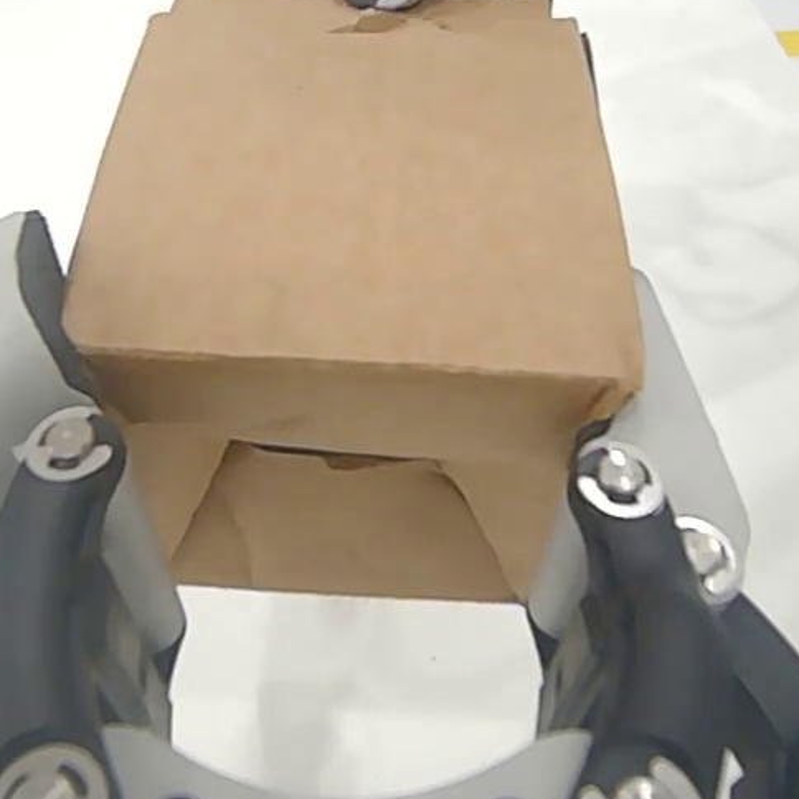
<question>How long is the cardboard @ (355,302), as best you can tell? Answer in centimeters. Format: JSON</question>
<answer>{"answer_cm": 11.0}</answer>
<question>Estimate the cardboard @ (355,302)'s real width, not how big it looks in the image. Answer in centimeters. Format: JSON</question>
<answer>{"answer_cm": 7.4}</answer>
